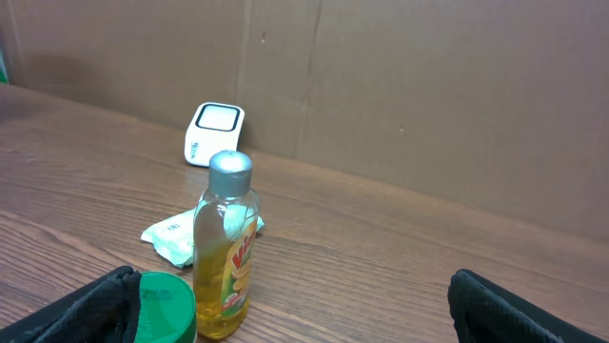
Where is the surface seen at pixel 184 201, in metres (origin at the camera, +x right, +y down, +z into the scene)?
(-0.171, 0.046, 0.450)

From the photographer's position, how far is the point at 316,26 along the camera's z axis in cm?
55.5

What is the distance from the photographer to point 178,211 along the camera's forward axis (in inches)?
16.69

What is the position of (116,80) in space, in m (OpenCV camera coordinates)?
(-0.437, -0.211, 0.724)

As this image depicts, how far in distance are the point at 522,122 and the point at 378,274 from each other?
0.381 m

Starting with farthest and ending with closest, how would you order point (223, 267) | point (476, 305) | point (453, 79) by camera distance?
point (453, 79) > point (223, 267) > point (476, 305)

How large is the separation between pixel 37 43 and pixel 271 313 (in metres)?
0.887

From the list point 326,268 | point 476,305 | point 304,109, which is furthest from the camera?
point 304,109

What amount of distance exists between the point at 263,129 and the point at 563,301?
556 mm

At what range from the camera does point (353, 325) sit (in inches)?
11.99

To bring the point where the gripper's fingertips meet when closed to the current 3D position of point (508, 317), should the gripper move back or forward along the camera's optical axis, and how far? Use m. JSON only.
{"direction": "back", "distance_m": 0.026}

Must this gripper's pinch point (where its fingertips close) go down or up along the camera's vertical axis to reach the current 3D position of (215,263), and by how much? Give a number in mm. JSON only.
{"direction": "down", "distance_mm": 36}

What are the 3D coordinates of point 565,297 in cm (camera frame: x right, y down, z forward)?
(34.1, 16.5, 39.5)

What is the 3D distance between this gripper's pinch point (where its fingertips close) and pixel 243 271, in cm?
16.9

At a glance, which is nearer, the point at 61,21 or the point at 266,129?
the point at 266,129

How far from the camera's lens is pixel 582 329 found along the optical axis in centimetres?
35.2

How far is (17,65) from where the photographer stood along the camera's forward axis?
2.604ft

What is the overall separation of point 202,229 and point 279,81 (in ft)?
1.453

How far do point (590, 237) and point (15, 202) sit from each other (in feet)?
2.973

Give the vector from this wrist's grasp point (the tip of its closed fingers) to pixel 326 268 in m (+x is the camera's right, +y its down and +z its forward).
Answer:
(0.031, 0.084, 0.279)

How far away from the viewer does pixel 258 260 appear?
0.366 metres

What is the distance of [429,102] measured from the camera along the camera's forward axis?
550 mm

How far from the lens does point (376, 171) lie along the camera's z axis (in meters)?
0.624

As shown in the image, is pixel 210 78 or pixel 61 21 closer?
pixel 210 78

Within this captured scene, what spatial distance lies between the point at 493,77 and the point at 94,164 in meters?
0.675

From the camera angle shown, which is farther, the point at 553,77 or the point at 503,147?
the point at 503,147

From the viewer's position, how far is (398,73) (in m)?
0.547
